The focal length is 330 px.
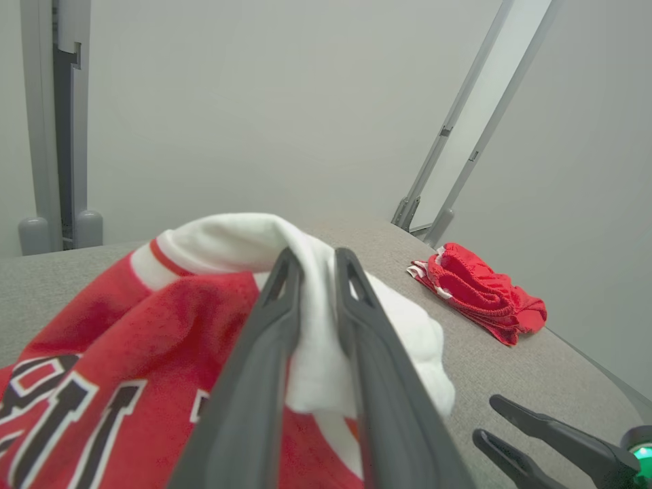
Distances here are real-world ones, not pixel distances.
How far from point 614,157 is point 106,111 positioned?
999mm

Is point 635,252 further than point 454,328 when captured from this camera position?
Yes

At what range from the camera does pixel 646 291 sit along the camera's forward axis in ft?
2.366

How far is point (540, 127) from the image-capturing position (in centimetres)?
80.4

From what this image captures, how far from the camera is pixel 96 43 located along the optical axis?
1.399 ft

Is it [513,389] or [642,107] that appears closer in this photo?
[513,389]

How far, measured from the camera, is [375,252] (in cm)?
48.6

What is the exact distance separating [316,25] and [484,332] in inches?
23.10

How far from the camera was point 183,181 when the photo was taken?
24.54 inches

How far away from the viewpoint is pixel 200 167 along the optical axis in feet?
2.057

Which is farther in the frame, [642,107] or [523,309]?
[642,107]

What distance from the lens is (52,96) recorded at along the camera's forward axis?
429 mm

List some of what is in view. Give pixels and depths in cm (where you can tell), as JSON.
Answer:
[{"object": "red cloth", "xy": [485, 293], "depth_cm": 41.7}, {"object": "red garment", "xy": [118, 339]}]

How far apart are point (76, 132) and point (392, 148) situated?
73.3cm

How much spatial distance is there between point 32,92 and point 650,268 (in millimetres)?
1165

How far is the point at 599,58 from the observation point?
694mm

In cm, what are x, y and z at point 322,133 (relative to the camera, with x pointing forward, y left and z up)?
(76.1, 0.7, 25.6)

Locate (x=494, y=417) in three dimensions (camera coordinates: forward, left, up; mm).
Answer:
(298, -151, -156)
